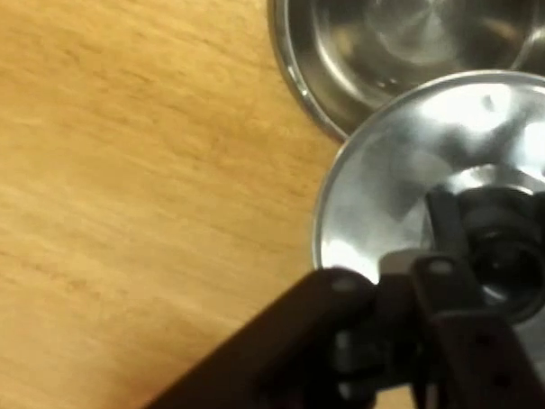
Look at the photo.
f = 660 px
<question>does the lid near (389, 180) sit closer to the lens than point (50, 188) does</question>
<answer>Yes</answer>
<question>Find the distance between point (257, 118) and the camera. Use a full sentence.</question>
<answer>The depth of point (257, 118) is 28.9 centimeters.</answer>
<question>How far from point (335, 185) is the lid near (389, 180)? Use a full sentence.</question>
<answer>The straight-line distance between the lid near (389, 180) and point (335, 185) is 1.5 centimeters.</answer>
